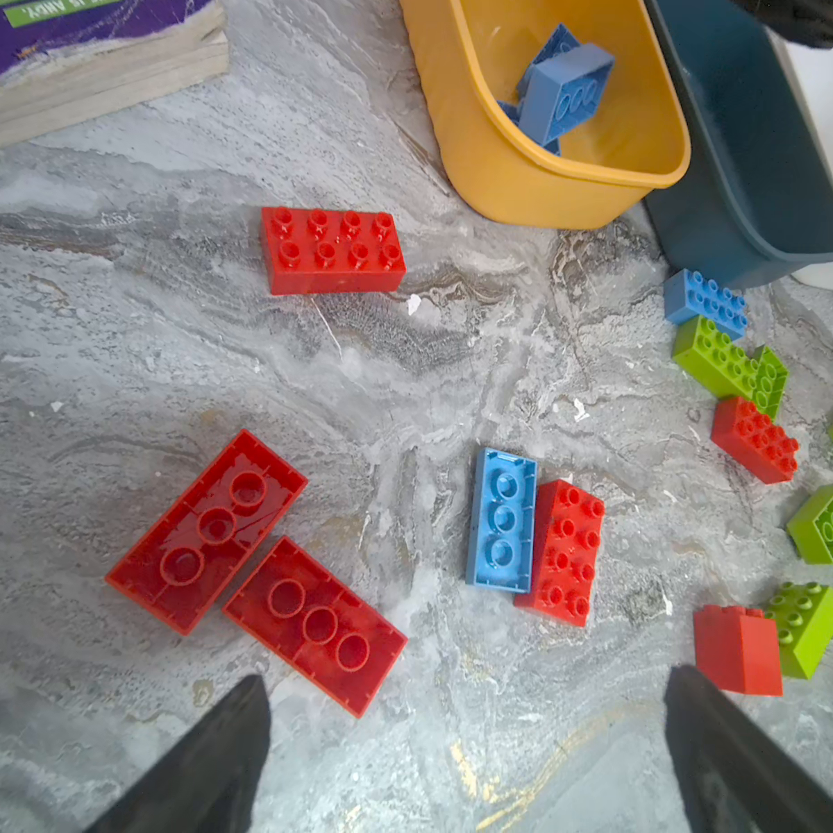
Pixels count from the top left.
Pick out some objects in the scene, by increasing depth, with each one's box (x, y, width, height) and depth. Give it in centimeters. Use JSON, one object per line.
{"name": "red toy brick", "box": [106, 430, 202, 205], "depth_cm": 16.4}
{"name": "red toy brick", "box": [224, 537, 183, 181], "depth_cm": 17.9}
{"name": "red toy brick", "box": [262, 207, 144, 88], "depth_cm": 21.8}
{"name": "yellow plastic bin", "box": [401, 0, 288, 229], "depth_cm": 22.8}
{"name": "blue toy brick", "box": [466, 448, 71, 146], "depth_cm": 23.7}
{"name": "red toy brick", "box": [514, 481, 91, 147], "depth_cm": 24.2}
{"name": "red toy brick", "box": [694, 605, 89, 91], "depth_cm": 26.2}
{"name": "blue toy brick", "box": [518, 44, 96, 102], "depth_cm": 27.0}
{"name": "red toy brick", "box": [712, 396, 88, 88], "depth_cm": 33.0}
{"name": "green toy brick", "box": [673, 317, 86, 84], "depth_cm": 33.3}
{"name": "blue toy brick", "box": [516, 23, 65, 77], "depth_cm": 33.8}
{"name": "blue toy brick", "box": [664, 269, 84, 73], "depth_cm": 34.0}
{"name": "green toy brick", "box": [752, 346, 37, 74], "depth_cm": 37.9}

